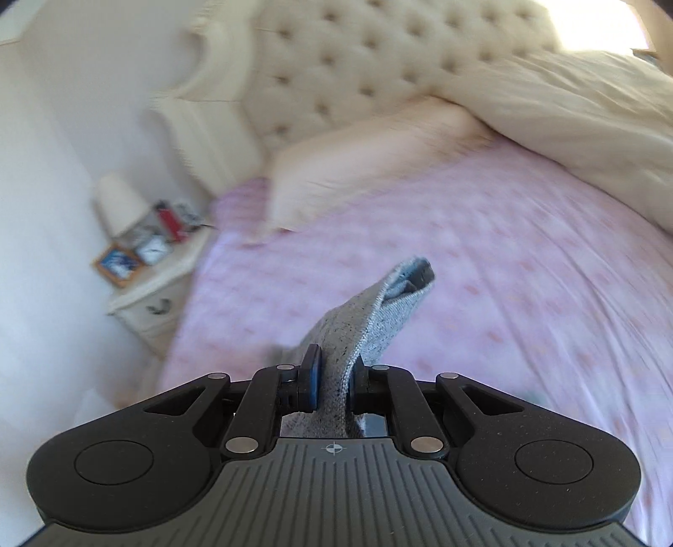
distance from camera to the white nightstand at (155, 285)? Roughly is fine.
The white nightstand at (155, 285) sits about 94 cm away.

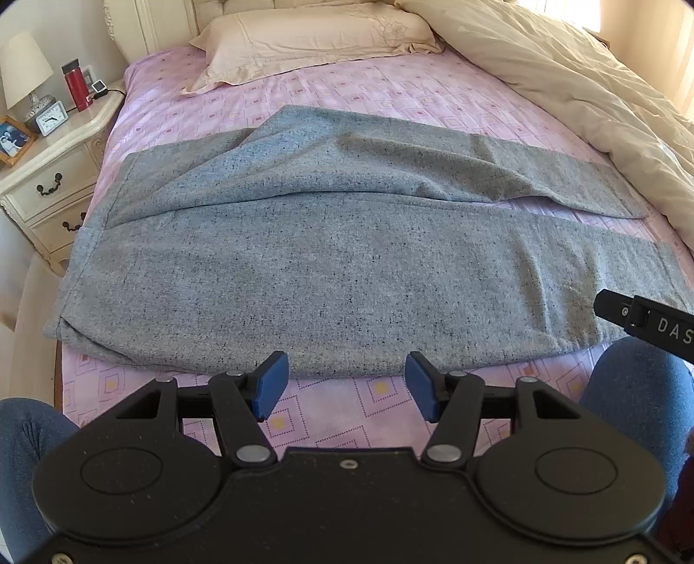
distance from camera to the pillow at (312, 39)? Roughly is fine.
The pillow at (312, 39) sits about 60 cm away.

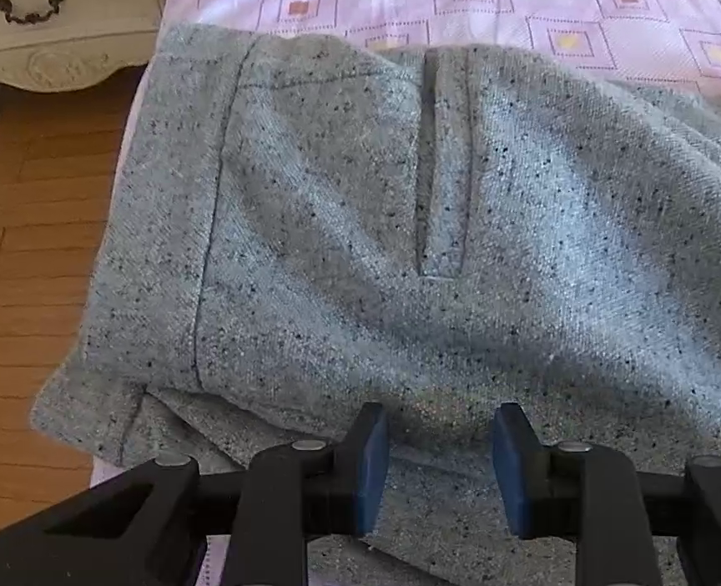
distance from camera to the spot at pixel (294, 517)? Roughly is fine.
The spot at pixel (294, 517) sits about 8 cm away.

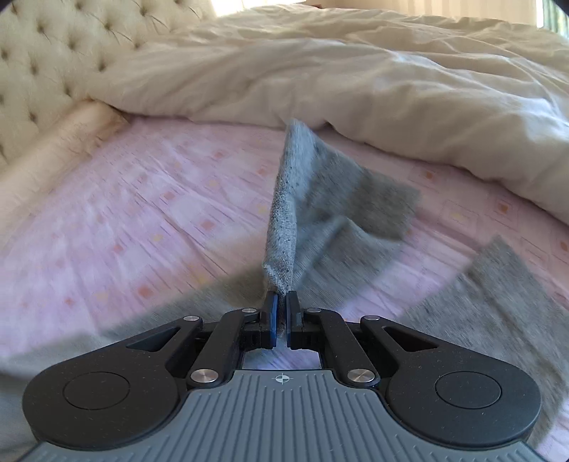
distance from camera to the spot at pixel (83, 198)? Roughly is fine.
The spot at pixel (83, 198) sits about 34 cm away.

